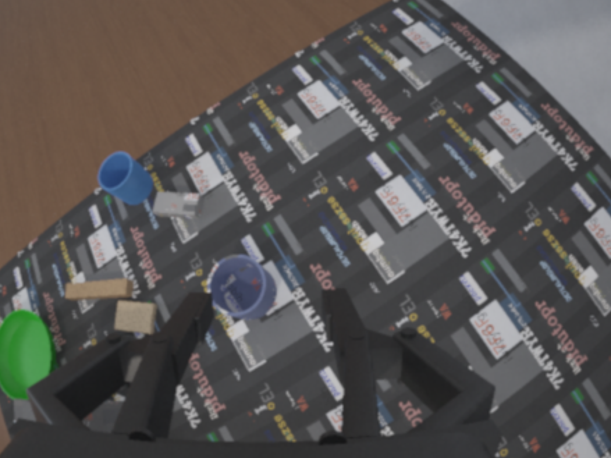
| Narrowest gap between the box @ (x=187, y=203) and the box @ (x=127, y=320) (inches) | 4 |
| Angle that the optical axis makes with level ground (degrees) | 68 |
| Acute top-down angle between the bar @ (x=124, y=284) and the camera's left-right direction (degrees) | 4 |
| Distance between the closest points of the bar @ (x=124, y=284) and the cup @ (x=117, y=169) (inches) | 4 |
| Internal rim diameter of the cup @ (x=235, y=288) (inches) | 2 |
